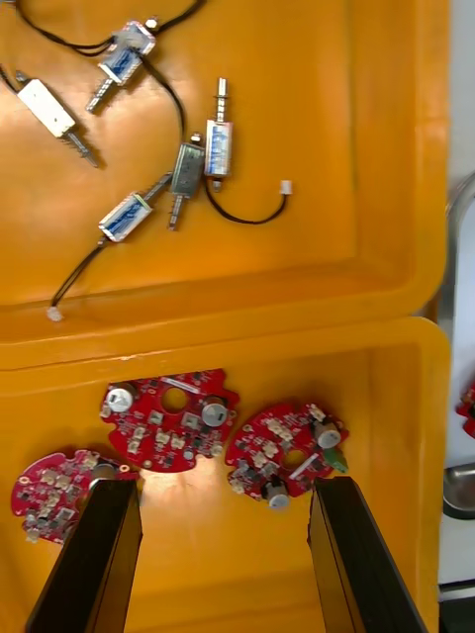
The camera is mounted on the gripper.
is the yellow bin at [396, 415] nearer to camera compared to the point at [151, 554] yes
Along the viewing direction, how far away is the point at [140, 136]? approximately 23.1 centimetres
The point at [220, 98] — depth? approximately 21.9 centimetres
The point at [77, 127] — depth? approximately 22.7 centimetres
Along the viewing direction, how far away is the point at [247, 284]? approximately 24.2 centimetres
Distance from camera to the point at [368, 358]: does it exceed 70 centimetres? no
